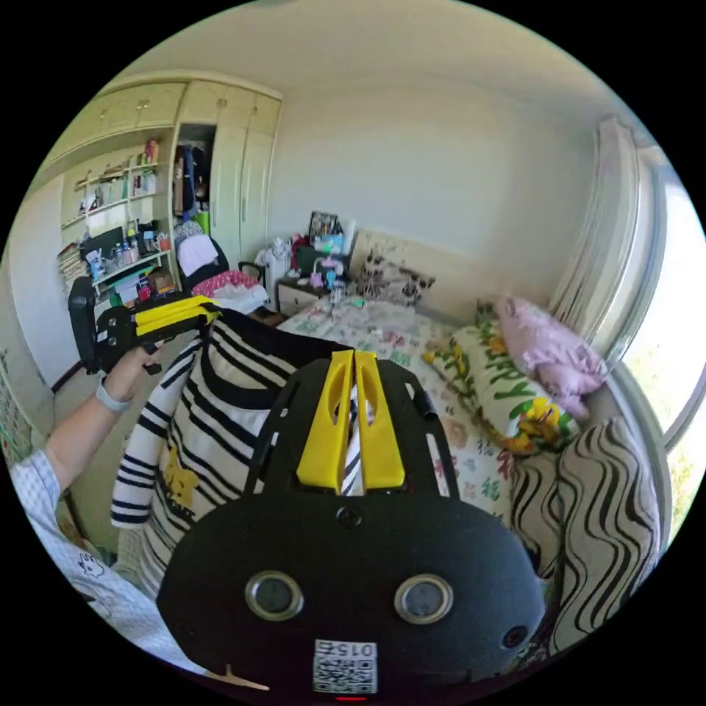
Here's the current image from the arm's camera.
Let me know the depth of pixel 471,348.
1: 6.1ft
2: 2.0ft
3: 1.2ft
4: 3.5ft
Answer: 4
What is the true 3D distance from pixel 409,443 to pixel 471,348?
1: 3.9ft
2: 2.1ft
3: 7.3ft
4: 13.5ft
Answer: 1
How far apart, point to point, are pixel 374,322 and pixel 394,174?
1: 4.6ft
2: 9.4ft
Answer: 1
Please determine how far apart pixel 458,296 and pixel 357,318 are.
1: 1.7ft
2: 3.0ft
Answer: 2
What depth does the camera see pixel 458,296 at?
1: 9.3ft
2: 1.7ft
3: 3.0ft
4: 5.3ft
Answer: 4
